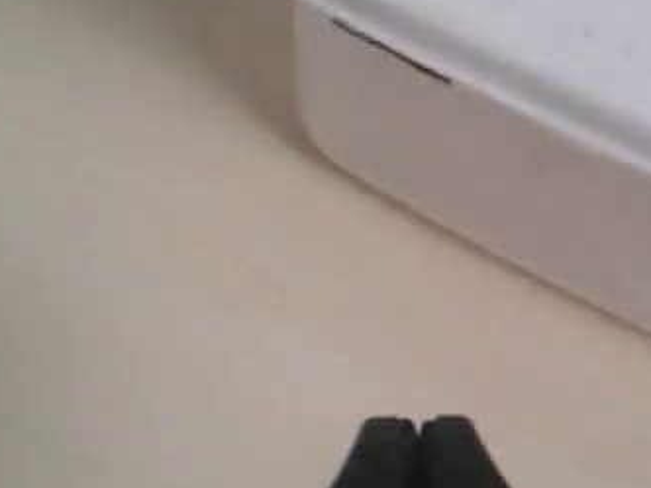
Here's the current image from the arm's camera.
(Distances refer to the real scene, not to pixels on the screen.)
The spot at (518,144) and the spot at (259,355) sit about 0.069 metres from each other.
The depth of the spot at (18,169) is 0.219 metres.
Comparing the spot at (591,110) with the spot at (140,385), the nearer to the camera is the spot at (591,110).
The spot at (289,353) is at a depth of 0.202 metres.
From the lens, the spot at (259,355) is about 0.201 metres away.
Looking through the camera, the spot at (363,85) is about 0.187 metres away.
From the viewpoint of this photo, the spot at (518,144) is 0.174 metres away.
